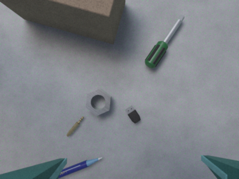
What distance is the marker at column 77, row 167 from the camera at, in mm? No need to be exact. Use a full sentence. The z-distance from the camera to the marker at column 77, row 167 is 237 millimetres.
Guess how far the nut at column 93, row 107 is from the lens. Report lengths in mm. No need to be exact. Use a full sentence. Relative to the camera, the nut at column 93, row 107 sits at a depth of 231 millimetres.
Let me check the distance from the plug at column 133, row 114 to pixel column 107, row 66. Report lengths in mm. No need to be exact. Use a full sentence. Pixel column 107, row 66 lies at a distance from the plug at column 133, row 114 of about 95 millimetres.
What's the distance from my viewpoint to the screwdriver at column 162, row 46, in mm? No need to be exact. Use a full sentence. The depth of the screwdriver at column 162, row 46 is 227 millimetres.
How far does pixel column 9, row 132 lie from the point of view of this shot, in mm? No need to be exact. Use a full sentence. The depth of pixel column 9, row 132 is 249 millimetres.
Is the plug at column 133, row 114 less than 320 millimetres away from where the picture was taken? yes
